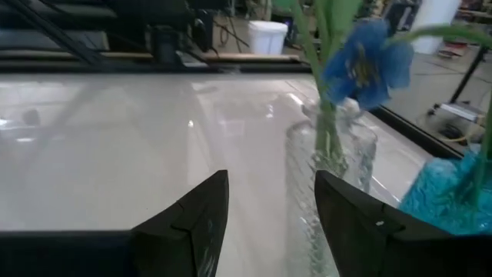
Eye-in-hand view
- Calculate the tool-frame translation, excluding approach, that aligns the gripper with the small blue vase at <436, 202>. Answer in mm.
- 135 mm to the right, then 58 mm down
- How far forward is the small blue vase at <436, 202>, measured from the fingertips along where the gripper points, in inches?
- 2.6 in
